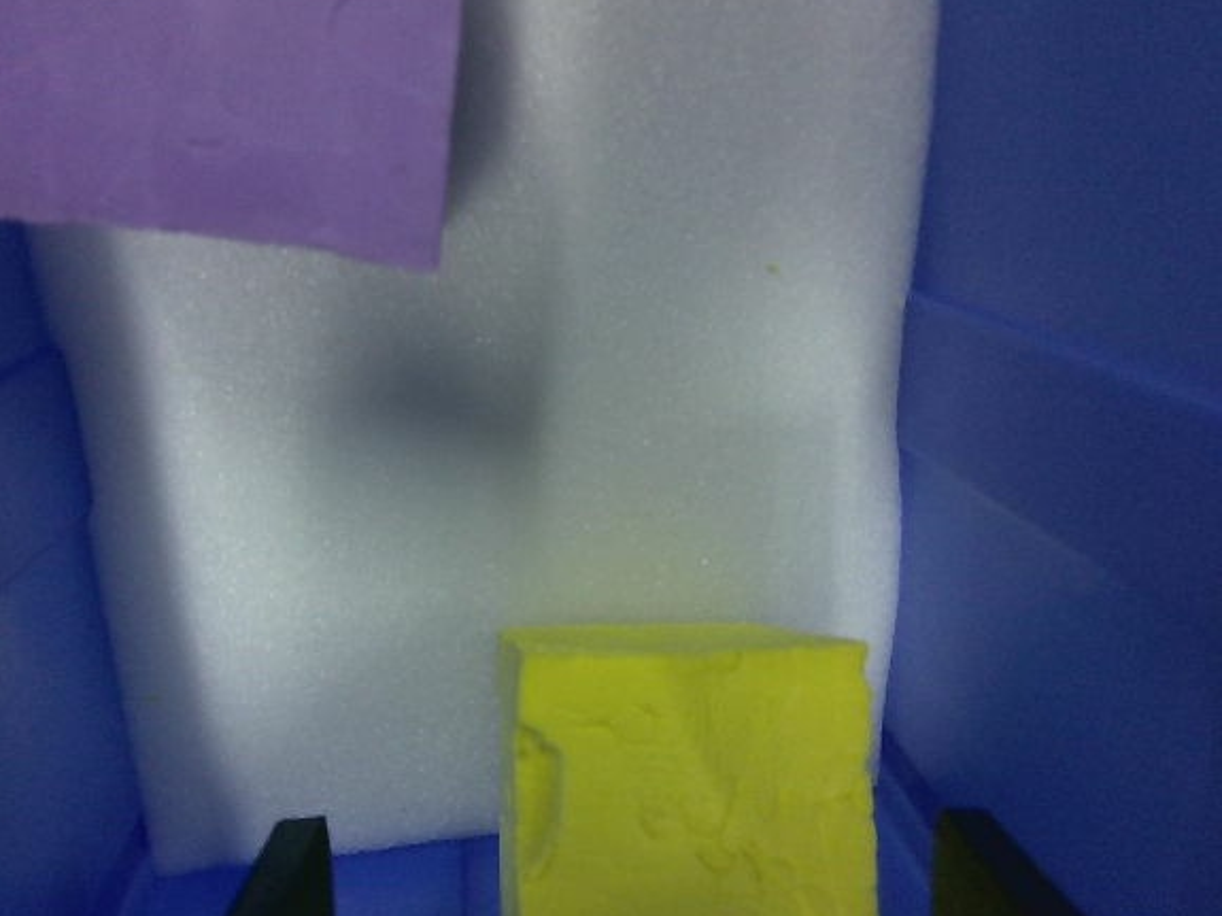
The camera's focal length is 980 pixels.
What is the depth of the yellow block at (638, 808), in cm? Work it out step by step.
True span ≈ 6.0 cm
Opposite edges: (508, 808), (872, 808)
Span in the image = 872 − 508 = 364 px
Depth = focal length × true span / span in the image = 980 × 6.0 / 364 = 16.2 cm
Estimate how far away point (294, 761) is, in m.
0.219
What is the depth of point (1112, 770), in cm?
15.3
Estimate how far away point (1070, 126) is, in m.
0.150
